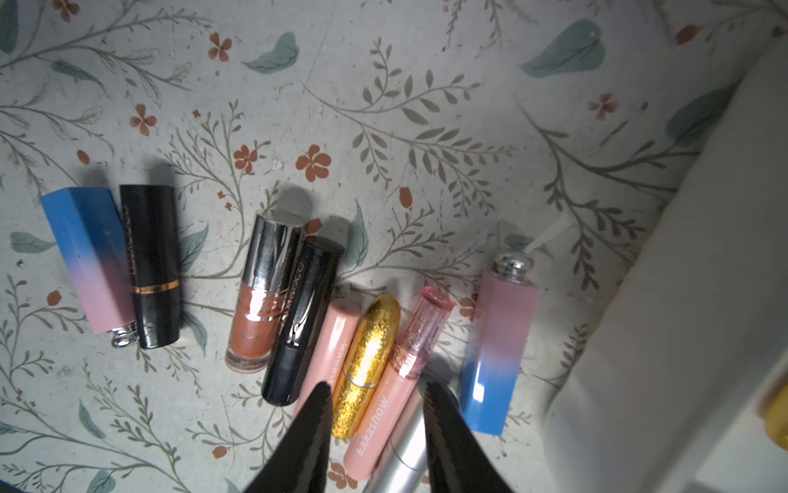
If you reflected this image in a mirror held along its side edge, would the reflection show the pink gloss tube at pixel (396, 401) to the right or left of the blue-and-pink tube at pixel (89, 256)? Answer in JSON. -> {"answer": "left"}
Turn this photo 90° to the right: does the pink gloss tube at pixel (396, 401) end up above or below the black lipstick at pixel (151, 264)? Answer in JSON. -> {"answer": "below"}
If this photo were flipped horizontally, which side of the black tube at pixel (303, 320) would the blue-and-pink tube at pixel (89, 256) appear on, left or right? Answer in JSON. -> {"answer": "right"}
If a waterline drawn on the image rose steadily from its bottom edge, which of the black tube at pixel (303, 320) or the pink gloss tube at pixel (396, 401) would it reach first? Answer in JSON. -> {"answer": "the pink gloss tube"}
Sweeping across the image from its left edge, which of the gold glitter lipstick at pixel (366, 362) or the black lipstick at pixel (151, 264) would the gripper draw level with first? Answer in JSON. -> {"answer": "the black lipstick"}
